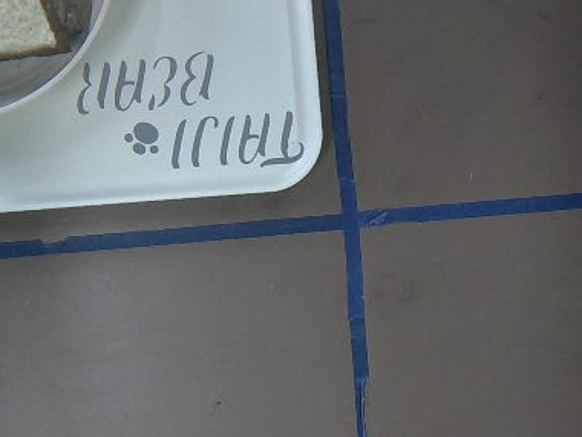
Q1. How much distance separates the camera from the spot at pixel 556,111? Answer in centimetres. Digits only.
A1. 43.5

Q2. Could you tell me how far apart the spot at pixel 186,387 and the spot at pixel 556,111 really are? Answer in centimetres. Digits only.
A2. 29.0

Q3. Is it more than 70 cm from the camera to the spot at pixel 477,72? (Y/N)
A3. N.

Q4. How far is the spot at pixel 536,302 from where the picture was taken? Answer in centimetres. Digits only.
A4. 44.3

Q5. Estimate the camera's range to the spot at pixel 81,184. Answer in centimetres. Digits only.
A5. 44.8

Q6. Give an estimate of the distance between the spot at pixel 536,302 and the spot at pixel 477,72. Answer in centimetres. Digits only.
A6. 15.0

